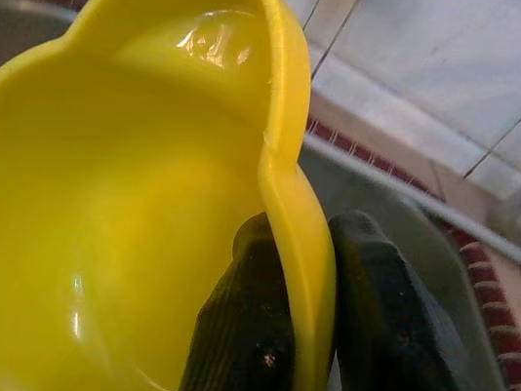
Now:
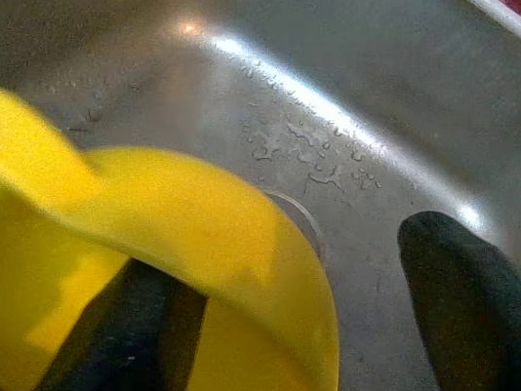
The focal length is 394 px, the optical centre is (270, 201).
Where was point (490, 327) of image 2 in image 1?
on the gripper
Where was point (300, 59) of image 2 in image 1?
hidden
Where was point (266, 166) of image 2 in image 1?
hidden
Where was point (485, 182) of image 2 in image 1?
hidden
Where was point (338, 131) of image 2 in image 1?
hidden
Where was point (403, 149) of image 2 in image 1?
hidden
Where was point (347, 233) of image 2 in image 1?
hidden
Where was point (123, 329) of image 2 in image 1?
on the gripper
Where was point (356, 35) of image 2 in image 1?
hidden
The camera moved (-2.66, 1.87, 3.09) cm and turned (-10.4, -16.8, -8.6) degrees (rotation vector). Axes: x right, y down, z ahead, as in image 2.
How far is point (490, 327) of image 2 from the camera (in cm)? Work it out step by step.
Match in image 1: it moves with the camera, so can't triangulate
Depth by eye: about 6.2 cm
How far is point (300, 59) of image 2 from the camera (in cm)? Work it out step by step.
Match in image 1: hidden, so can't triangulate
Depth by eye: about 33.0 cm
